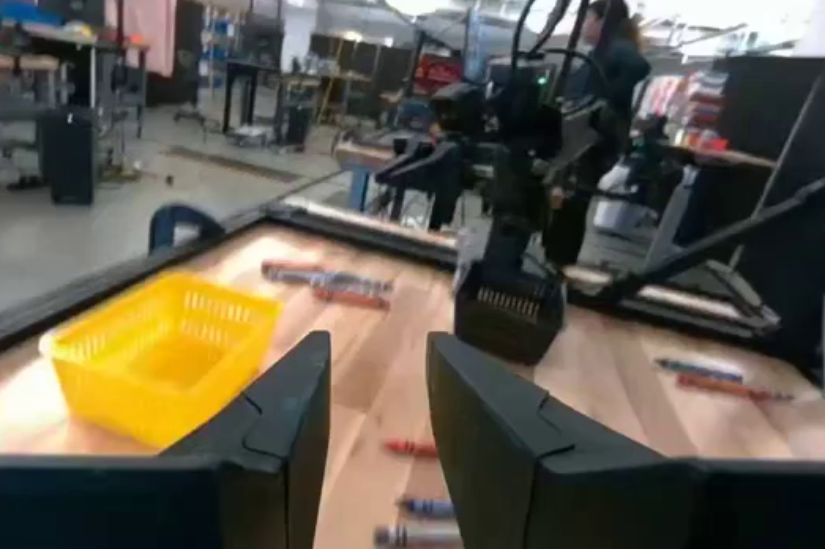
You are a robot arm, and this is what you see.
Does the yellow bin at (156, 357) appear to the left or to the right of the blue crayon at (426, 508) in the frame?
left
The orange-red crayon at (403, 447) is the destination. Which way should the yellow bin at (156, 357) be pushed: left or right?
right
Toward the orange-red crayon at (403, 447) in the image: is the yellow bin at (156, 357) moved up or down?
down
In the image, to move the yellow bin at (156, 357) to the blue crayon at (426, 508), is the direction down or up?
down
